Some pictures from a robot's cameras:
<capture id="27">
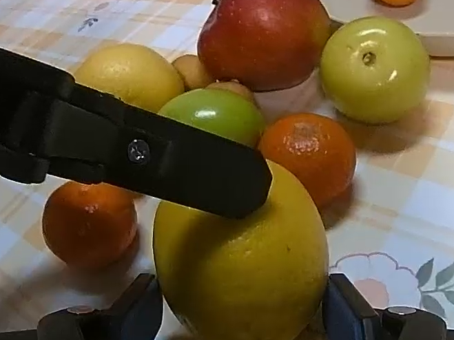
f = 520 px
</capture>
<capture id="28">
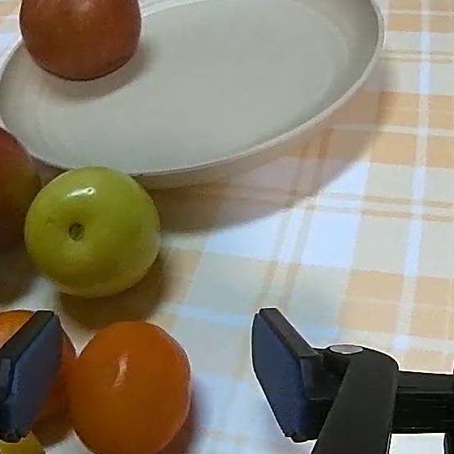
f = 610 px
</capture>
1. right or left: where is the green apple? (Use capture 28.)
left
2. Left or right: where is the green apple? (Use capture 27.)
right
